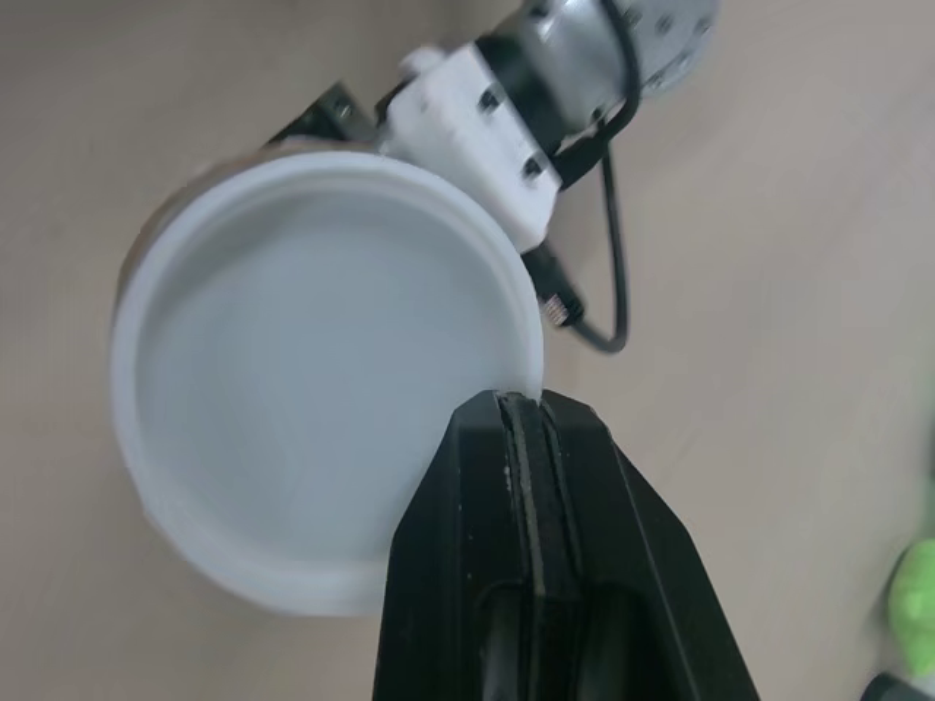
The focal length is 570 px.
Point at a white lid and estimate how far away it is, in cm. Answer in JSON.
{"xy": [313, 314], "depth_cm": 9.5}
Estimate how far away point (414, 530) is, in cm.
6.5
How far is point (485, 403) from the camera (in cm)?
8.9
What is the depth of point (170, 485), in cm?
8.6
